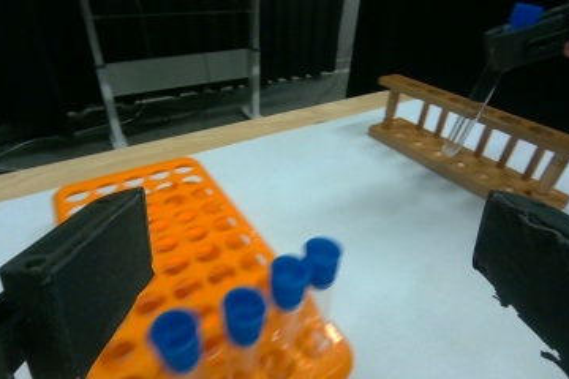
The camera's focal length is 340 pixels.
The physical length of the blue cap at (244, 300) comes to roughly 2.1 cm.
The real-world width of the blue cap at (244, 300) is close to 1.4 cm.
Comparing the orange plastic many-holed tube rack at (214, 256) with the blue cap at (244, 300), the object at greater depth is the orange plastic many-holed tube rack.
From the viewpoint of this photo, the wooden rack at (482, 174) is 39.9 cm away.
